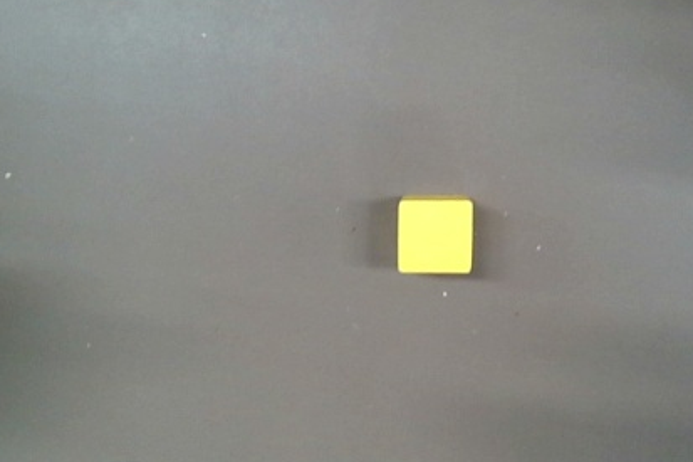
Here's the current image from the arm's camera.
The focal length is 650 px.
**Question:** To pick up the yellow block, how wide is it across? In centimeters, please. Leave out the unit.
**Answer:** 5.0

